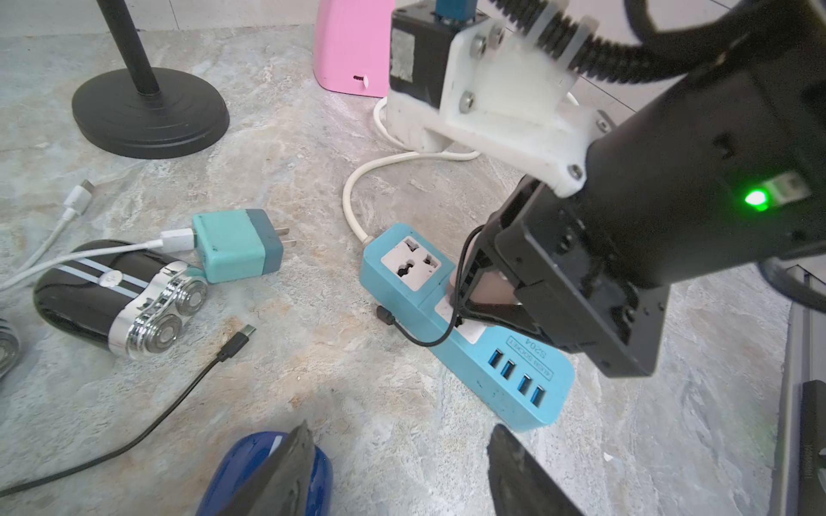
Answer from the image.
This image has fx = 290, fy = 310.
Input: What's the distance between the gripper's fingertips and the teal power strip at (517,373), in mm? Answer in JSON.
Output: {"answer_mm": 123}
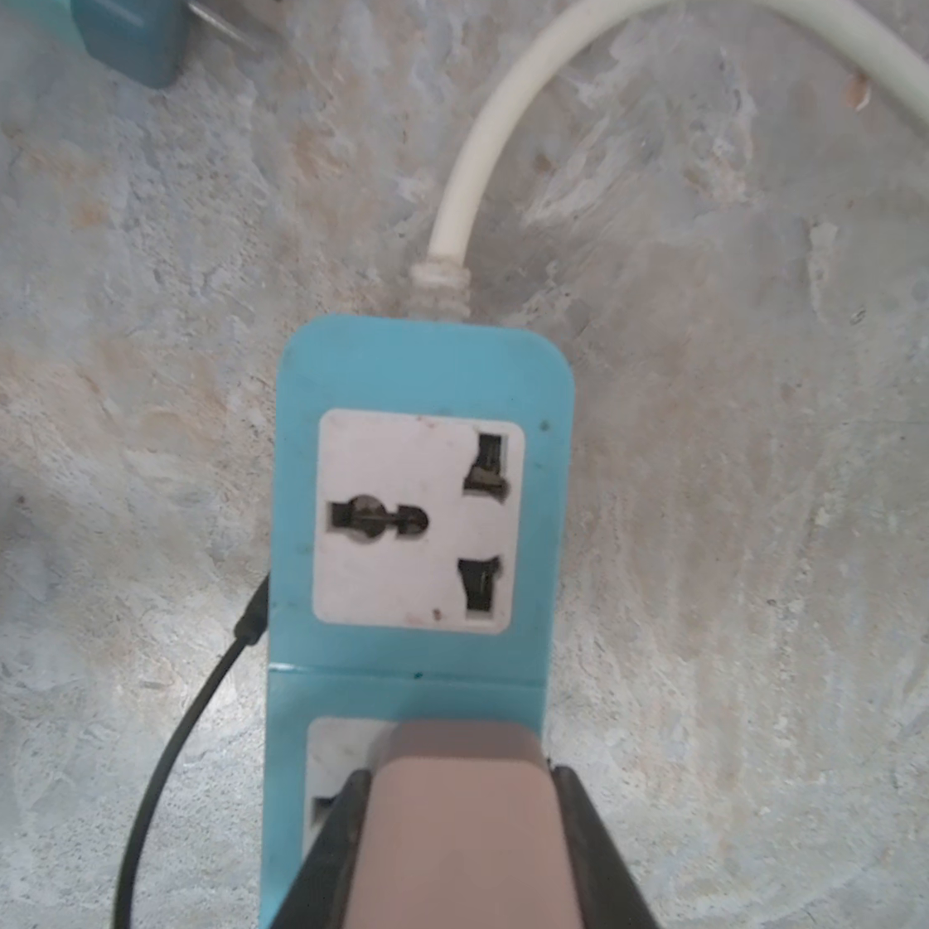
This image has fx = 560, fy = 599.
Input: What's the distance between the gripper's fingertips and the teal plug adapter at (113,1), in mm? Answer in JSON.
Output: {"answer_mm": 142}
